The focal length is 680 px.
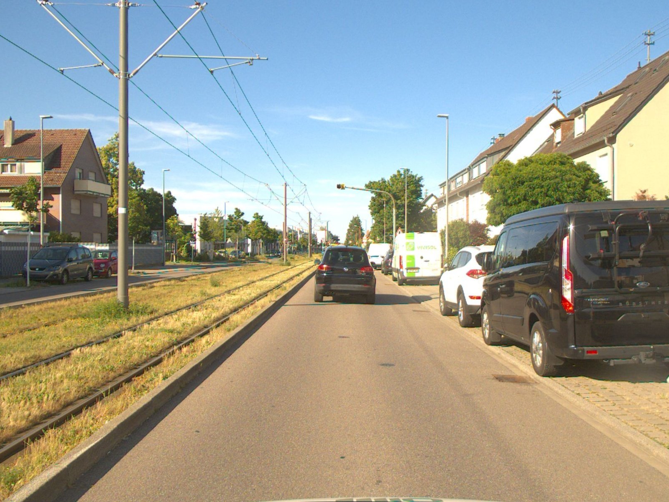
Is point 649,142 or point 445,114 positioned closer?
point 649,142

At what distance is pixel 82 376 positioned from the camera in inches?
324

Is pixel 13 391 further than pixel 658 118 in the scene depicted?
No

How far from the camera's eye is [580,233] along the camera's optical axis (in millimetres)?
7742

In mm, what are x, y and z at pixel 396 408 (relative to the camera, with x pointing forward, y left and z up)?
(6745, -618, -1496)

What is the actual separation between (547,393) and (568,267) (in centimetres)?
143

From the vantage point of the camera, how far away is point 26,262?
3673 cm

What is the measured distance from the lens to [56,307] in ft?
60.4

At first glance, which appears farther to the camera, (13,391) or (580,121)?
(580,121)

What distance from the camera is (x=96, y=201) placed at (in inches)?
2538

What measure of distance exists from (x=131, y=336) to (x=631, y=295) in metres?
8.36

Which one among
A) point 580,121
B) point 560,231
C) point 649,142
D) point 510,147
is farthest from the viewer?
point 510,147

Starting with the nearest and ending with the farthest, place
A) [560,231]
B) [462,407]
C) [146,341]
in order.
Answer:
[462,407] < [560,231] < [146,341]

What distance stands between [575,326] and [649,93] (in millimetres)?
24947

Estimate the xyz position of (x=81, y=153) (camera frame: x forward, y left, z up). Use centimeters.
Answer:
(6136, 2274, 838)

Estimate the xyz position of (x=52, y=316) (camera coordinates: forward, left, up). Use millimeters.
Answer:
(15604, 6430, -1416)

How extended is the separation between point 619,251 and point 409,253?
22.0 metres

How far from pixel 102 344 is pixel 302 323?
464 cm

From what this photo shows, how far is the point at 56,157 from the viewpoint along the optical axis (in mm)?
59738

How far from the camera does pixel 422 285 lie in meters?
29.2

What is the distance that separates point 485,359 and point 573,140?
2744 centimetres

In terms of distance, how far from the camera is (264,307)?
58.3 feet

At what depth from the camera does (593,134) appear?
32038 mm
